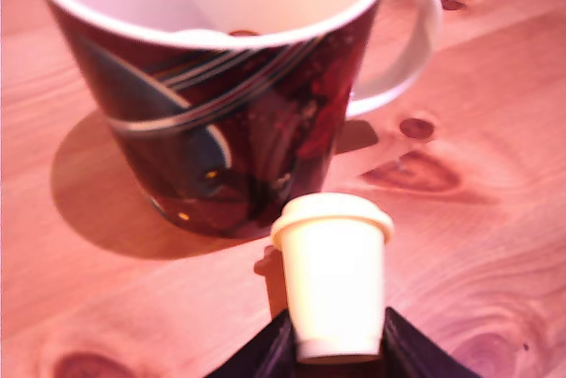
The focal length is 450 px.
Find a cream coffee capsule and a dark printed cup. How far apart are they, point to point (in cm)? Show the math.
Cream coffee capsule: at (332, 274), depth ≈ 11.7 cm
Dark printed cup: at (227, 131), depth ≈ 10.5 cm
Gap in the image plane ≈ 4.3 cm
Depth gap = 11.7 − 10.5 = 1.2 cm
Total distance = √(gap in the image plane² + depth gap²) = √(4.3² + 1.2²) = 4.5 cm
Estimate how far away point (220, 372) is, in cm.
9.4
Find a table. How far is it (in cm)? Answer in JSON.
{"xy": [513, 230], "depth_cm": 16.6}
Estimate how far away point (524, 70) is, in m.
0.222
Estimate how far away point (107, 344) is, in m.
0.128
